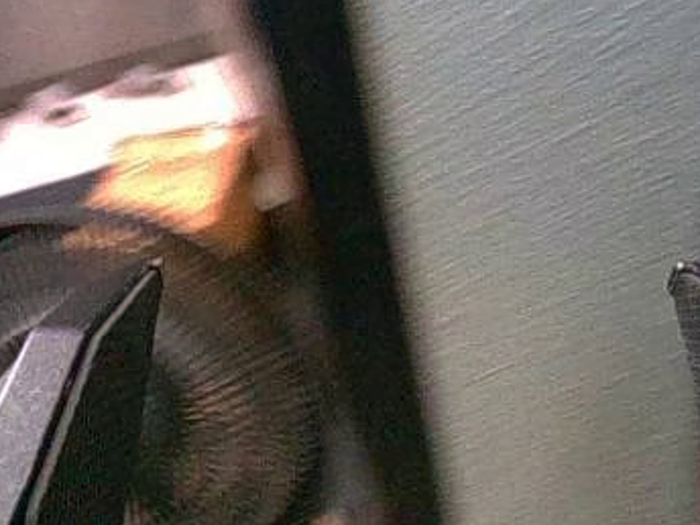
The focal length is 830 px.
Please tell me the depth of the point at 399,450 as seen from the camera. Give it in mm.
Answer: 486 millimeters
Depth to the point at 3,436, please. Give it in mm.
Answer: 77 millimeters
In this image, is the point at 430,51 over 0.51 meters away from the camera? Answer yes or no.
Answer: no
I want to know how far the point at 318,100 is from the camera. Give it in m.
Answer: 0.353 meters
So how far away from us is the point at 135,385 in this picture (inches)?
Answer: 3.9 inches
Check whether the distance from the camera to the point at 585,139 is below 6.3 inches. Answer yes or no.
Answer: no
